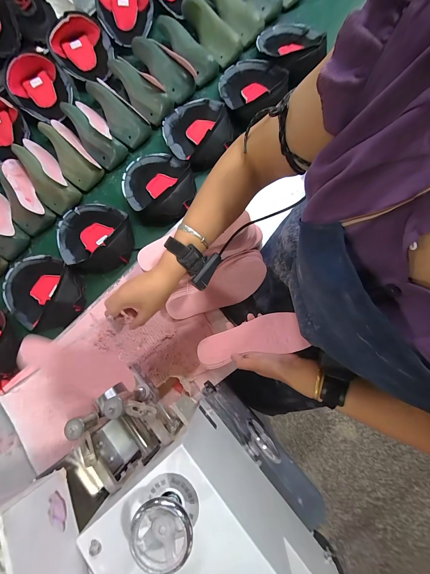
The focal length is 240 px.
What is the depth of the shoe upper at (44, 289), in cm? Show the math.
Opposite edges: (2, 294), (84, 294)
True span ≈ 22.1 cm
Apparent span = 84 - 2 = 82 px
Distance from the camera = focal length × true span / apparent span = 240 × 22.1 / 82 = 64.7 cm
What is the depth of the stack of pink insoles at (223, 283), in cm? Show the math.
Opposite edges: (166, 311), (265, 265)
True span ≈ 25.4 cm
Apparent span = √((265 - 166)² + (311 - 265)²) = 109 px
Distance from the camera = focal length × true span / apparent span = 240 × 25.4 / 109 = 55.9 cm
